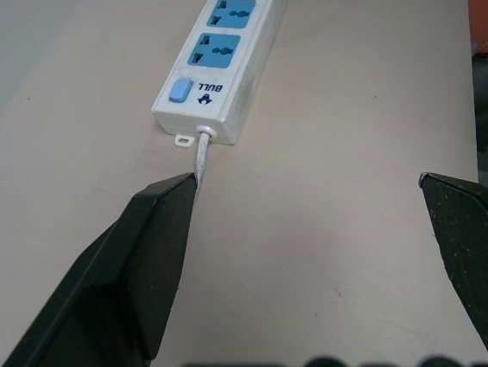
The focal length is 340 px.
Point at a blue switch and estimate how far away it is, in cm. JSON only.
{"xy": [180, 90], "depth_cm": 23.1}
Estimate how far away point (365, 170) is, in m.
0.225
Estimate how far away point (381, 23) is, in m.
0.283
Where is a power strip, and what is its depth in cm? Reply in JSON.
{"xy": [205, 96], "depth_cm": 22.9}
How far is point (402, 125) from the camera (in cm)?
23.7
